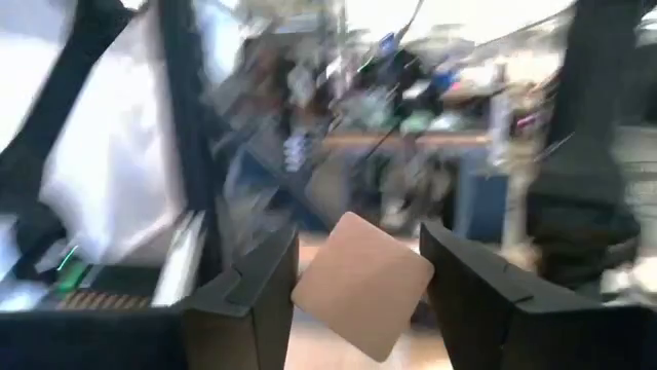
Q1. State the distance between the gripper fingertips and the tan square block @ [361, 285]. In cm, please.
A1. Approximately 2.3 centimeters.

